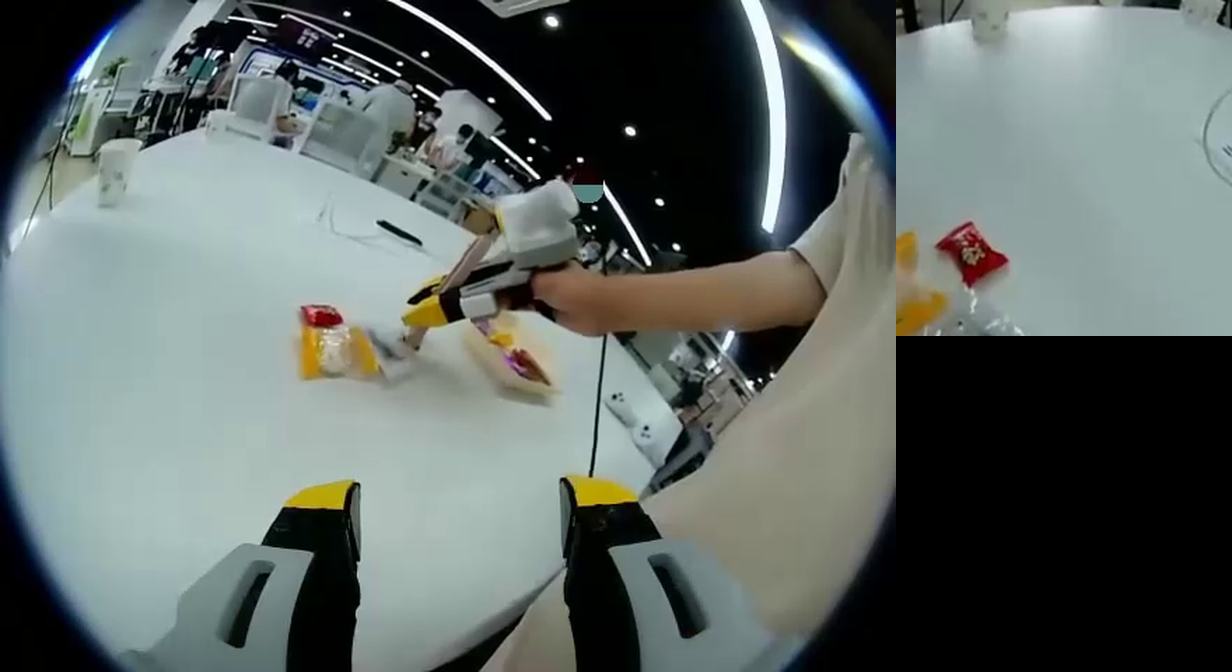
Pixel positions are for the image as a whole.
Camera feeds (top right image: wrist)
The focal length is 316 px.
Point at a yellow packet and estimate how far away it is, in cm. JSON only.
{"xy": [896, 291], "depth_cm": 15.7}
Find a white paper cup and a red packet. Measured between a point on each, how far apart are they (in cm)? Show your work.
White paper cup: pixel (989, 9), depth ≈ 39.2 cm
Red packet: pixel (972, 250), depth ≈ 18.8 cm
Difference across the image ≈ 32.8 cm
Depth difference = 39.2 − 18.8 = 20.4 cm
Total distance = √(difference across the image² + depth difference²) = √(32.8² + 20.4²) = 38.6 cm
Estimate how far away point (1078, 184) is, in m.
0.242
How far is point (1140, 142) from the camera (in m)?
0.279
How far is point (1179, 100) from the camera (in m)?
0.338
